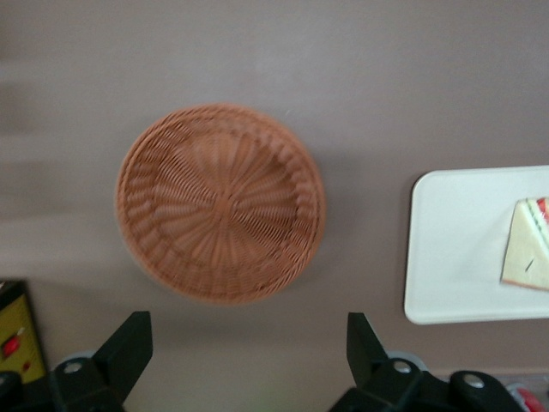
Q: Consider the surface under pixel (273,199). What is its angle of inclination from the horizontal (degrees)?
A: 4
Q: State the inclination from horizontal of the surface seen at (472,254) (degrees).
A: 0
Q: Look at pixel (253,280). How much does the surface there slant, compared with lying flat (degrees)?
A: 52
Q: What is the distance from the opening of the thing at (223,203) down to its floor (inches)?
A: 2
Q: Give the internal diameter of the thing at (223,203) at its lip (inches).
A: 11
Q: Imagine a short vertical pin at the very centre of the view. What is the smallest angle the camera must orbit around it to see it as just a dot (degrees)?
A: 17
